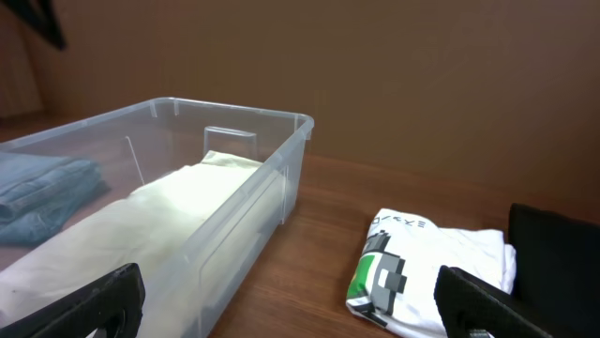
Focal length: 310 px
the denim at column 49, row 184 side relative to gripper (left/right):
left
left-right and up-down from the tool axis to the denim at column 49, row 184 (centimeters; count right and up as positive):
-29.4, -9.4
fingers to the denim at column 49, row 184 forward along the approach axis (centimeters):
24.0
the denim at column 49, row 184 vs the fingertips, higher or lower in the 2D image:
higher
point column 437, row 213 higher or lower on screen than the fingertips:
higher
